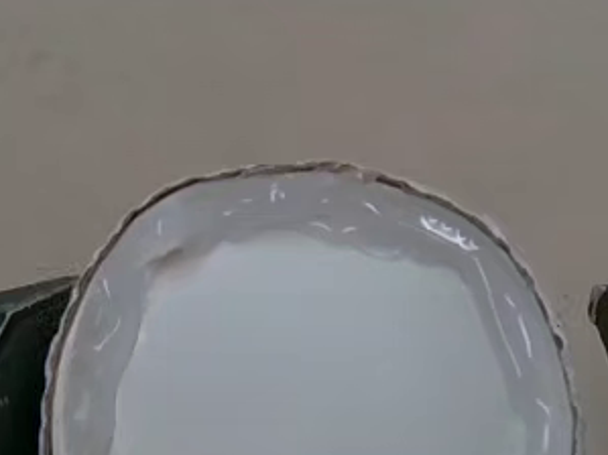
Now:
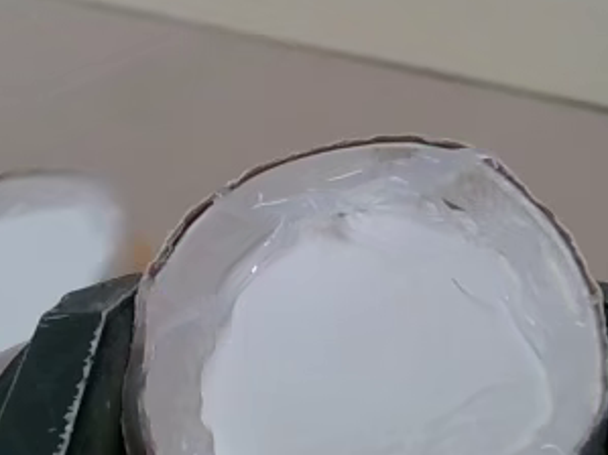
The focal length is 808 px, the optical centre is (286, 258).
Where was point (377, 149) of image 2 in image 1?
moved
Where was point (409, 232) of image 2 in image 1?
moved
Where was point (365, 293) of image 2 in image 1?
moved
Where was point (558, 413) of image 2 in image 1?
moved
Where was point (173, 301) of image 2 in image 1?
moved
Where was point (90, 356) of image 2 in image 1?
on the gripper
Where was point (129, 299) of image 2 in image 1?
on the gripper
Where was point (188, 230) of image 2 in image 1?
moved
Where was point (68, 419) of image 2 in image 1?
on the gripper
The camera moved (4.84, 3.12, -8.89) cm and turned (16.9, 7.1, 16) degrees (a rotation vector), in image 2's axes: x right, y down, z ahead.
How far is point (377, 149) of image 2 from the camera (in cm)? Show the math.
Same point in image 1: it moved, so can't triangulate
Depth by eye ≈ 9.9 cm
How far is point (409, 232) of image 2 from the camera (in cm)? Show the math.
Same point in image 1: it moved, so can't triangulate
Depth by eye ≈ 9.0 cm
